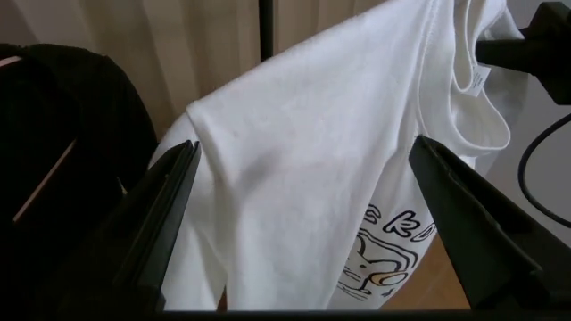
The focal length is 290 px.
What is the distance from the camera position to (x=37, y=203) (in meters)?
0.306
